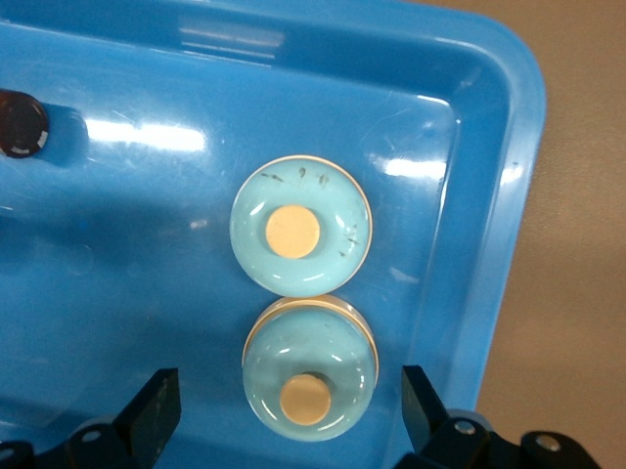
Query: What about the blue tray seen at (170, 97), within 200 mm of the jaw tips? True or false?
Result: true
Query: what in-plane offset gets the end effector aligned with the cream button seen at (291, 229) in the wrist cam view
In millimetres, please.
Result: 2 mm to the right; 65 mm up
Query: How much distance separates the camera from the cream button seen at (291, 229) in millimetres?
Result: approximately 140 mm
